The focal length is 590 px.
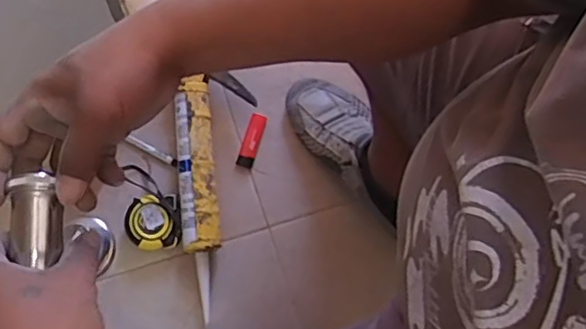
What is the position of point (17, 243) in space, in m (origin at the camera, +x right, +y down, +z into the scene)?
(-0.172, 0.050, 0.352)

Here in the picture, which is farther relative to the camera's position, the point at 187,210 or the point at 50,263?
the point at 187,210

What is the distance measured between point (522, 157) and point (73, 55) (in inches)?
10.45

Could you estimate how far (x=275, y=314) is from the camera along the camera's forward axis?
837 mm

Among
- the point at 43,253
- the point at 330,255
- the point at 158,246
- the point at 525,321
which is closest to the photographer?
the point at 525,321

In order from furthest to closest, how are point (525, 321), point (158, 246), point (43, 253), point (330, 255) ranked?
1. point (330, 255)
2. point (158, 246)
3. point (43, 253)
4. point (525, 321)

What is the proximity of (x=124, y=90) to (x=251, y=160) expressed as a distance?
0.52m

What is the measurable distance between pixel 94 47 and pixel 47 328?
0.17 meters

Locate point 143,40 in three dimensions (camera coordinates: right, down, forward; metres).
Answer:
(-0.094, -0.078, 0.355)

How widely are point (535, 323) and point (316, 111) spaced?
561 millimetres

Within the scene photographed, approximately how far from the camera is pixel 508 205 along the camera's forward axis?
13.00 inches

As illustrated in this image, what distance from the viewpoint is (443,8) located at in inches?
15.10

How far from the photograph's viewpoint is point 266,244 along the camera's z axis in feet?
2.79

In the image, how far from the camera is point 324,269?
867 millimetres

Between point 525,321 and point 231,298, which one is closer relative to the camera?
point 525,321

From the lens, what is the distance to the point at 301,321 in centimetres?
84.5

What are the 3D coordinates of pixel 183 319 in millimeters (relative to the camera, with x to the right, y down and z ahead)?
(-150, 211, 805)

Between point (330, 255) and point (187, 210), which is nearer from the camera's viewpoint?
point (187, 210)

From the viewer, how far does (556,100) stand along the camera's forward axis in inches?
10.89

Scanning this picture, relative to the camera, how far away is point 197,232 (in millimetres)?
776

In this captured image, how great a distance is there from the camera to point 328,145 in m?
0.82

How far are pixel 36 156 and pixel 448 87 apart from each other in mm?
357

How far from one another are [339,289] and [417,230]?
48.1 centimetres
